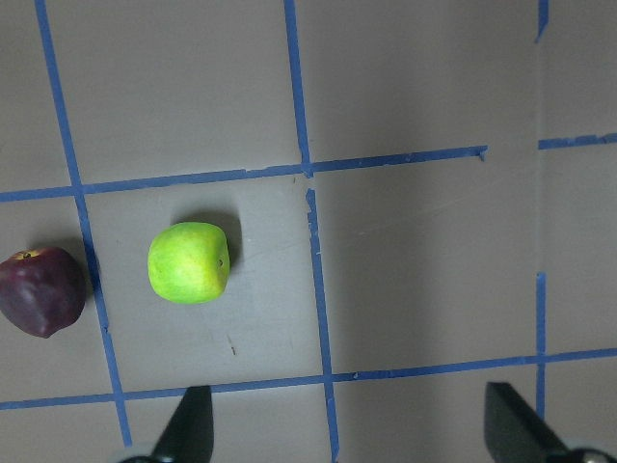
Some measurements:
shift to point the jaws at the green apple at 189,253 - Left: 125 millimetres, then up: 11 millimetres.
lateral correction for the dark maroon apple at 41,280 - Left.
remaining stroke from the fingertips to the green apple at 189,253 - 247 millimetres.
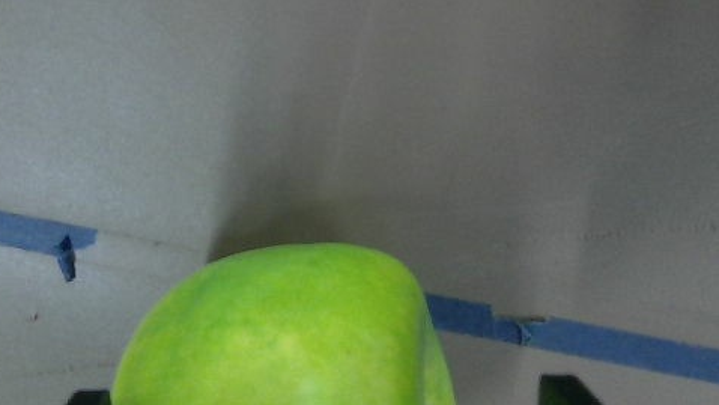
shift to point the jaws at the green apple - Left: 9 millimetres, then up: 12 millimetres.
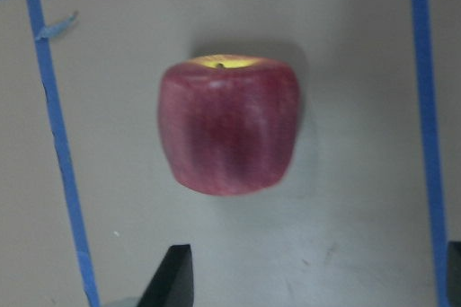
shift to point the jaws at the dark maroon apple - Left: 43 millimetres, then up: 47 millimetres.
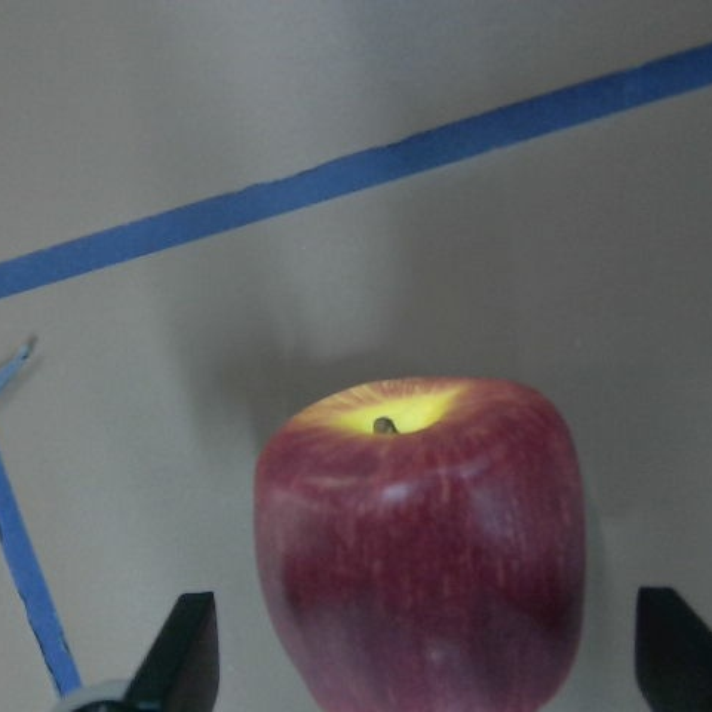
shift to point the jaws at the dark maroon apple - Left: 1 millimetre, then up: 25 millimetres.
